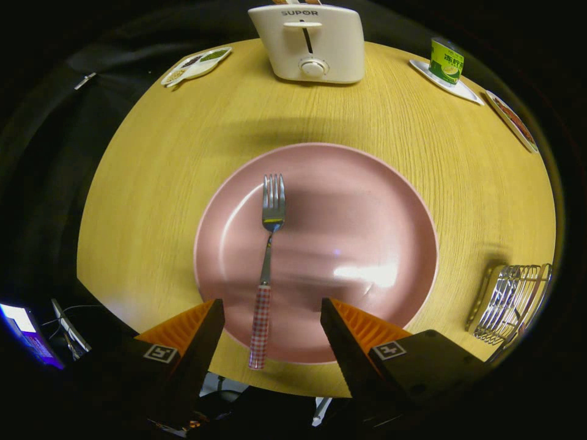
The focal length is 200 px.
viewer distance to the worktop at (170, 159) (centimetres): 21.9
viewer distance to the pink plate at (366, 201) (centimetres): 17.0
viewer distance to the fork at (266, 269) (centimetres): 16.5
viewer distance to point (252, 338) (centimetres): 13.3
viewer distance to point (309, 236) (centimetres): 17.1
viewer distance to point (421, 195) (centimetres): 16.8
